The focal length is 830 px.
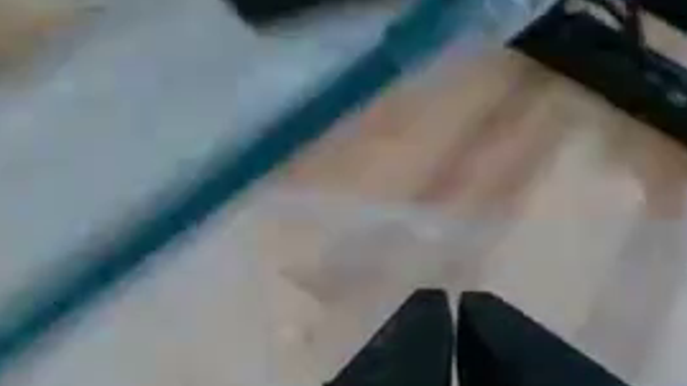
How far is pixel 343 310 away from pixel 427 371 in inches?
12.33

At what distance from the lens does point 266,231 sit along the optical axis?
0.417 m

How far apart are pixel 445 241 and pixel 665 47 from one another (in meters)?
0.316

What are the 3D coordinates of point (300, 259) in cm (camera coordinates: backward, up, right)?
(-41.0, -3.3, -2.1)

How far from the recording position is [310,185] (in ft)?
1.494

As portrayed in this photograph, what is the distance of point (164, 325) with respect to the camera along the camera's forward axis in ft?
1.164

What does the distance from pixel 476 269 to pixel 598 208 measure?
0.408ft

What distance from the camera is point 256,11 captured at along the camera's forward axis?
0.425 ft

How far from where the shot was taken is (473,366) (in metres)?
0.093

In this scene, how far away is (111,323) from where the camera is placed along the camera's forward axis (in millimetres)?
348

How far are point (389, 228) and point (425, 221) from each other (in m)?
0.026

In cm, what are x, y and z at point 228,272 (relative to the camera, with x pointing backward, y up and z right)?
(-38.9, -3.7, -5.3)

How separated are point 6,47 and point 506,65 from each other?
36.6 cm

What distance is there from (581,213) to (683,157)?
14.5 cm

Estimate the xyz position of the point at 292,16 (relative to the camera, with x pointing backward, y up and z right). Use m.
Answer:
(-0.133, 0.028, -0.008)

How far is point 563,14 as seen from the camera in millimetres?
641

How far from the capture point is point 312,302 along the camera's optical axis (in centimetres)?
39.0

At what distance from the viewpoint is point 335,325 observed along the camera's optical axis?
0.383 m
